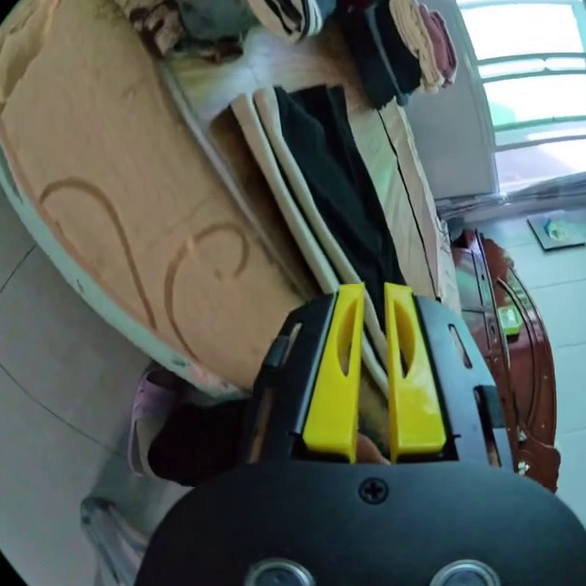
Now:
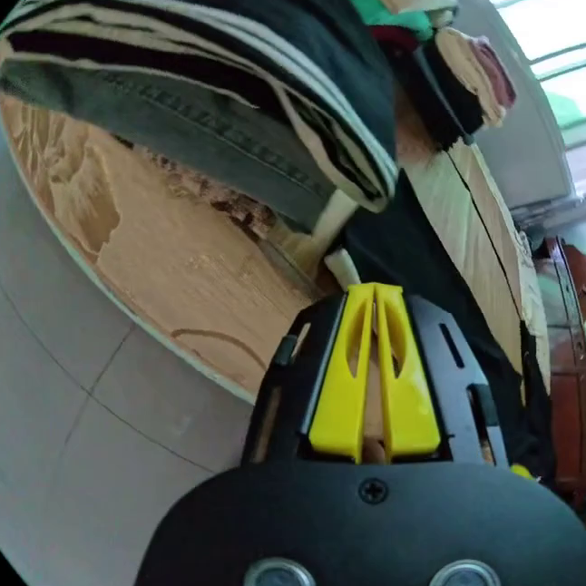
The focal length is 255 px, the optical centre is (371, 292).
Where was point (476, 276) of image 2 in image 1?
[395, 231]
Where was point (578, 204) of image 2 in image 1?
[500, 202]
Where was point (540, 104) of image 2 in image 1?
[478, 102]
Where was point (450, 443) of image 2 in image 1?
on the gripper
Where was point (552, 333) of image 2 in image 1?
[466, 316]
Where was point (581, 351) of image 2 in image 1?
[494, 335]
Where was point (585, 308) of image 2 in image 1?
[499, 297]
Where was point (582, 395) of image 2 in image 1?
[498, 376]
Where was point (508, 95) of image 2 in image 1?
[448, 62]
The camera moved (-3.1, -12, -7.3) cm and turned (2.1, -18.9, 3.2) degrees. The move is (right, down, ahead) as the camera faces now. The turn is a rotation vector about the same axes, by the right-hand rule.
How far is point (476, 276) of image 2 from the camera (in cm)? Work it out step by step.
Same point in image 1: (395, 231)
Lens distortion: small
Corrected for the turn = (395, 231) rotated by (-2.1, 18.9, -3.2) degrees = (482, 232)
Parallax in y = 232 - 276 = -44 px
Pixels from centre = 232 - 292 = -60 px
Depth = (focal length * move down - pixels from centre * move ahead) / parallax = (255 * (-12) - (-60) * (-7.3)) / (-44) = (-3060 - 438) / (-44) = -3498 / (-44) = 79.5 cm
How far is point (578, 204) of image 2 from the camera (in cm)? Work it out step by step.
Same point in image 1: (500, 202)
Lens distortion: too large to triangulate
Depth ≈ 243.2 cm
